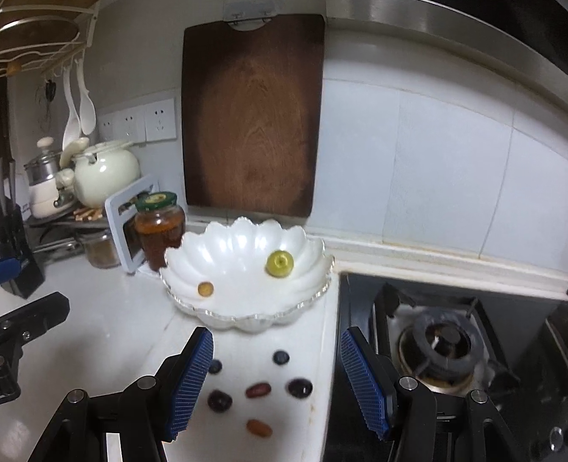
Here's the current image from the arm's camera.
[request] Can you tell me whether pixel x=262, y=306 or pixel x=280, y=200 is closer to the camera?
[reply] Pixel x=262, y=306.
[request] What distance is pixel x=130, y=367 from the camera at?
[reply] 10.9 inches.
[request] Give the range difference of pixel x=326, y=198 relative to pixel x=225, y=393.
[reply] 10.2 inches.
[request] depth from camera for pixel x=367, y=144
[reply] 17.5 inches.
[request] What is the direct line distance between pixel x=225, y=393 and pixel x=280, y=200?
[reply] 13.6 inches.
